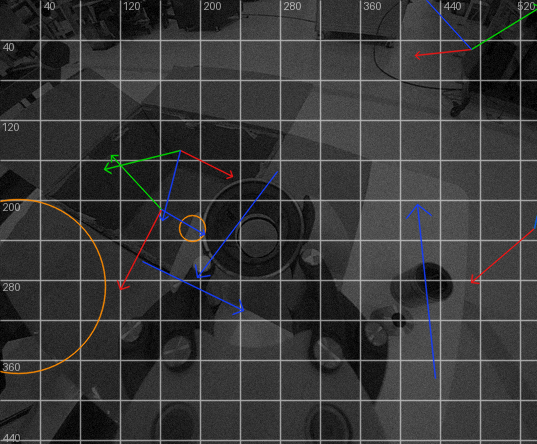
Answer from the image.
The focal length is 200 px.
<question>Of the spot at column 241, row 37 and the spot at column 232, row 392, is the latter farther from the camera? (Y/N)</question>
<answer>N.</answer>
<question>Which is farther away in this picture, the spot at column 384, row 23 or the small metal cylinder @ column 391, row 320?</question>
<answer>The spot at column 384, row 23.</answer>
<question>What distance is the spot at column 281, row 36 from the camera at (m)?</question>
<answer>2.63 m.</answer>
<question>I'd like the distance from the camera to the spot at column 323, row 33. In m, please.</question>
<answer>2.38 m.</answer>
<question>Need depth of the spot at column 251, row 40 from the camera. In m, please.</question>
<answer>2.69 m.</answer>
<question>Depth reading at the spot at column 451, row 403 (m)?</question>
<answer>0.60 m.</answer>
